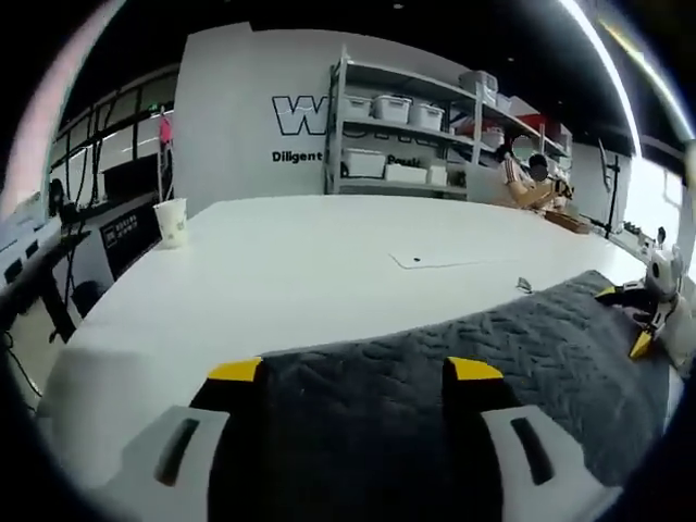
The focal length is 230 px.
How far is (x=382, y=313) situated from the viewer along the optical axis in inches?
8.54

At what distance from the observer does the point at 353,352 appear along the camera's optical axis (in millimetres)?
167

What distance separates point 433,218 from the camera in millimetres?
602

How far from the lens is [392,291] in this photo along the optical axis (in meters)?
0.25

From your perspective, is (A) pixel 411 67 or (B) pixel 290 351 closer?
(B) pixel 290 351

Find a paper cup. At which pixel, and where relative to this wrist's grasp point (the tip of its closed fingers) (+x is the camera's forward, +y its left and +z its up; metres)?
[172, 220], offset (0.191, 0.322, 0.123)

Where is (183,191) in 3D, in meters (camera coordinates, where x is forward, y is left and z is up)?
(1.881, 1.805, 0.732)

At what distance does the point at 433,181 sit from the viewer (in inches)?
92.15

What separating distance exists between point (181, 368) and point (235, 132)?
2.50 meters

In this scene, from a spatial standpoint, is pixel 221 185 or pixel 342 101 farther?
pixel 221 185

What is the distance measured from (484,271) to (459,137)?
2.27 meters

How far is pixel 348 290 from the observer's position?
0.25 metres

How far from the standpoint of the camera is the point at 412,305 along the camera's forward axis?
232 mm

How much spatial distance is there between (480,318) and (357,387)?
0.15 m

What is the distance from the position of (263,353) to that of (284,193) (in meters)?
2.42

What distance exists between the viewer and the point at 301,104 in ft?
6.54

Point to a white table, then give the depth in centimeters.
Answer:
[283,272], 28.1 centimeters

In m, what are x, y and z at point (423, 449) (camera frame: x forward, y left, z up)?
(0.093, -0.040, -0.107)

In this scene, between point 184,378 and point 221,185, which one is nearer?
point 184,378
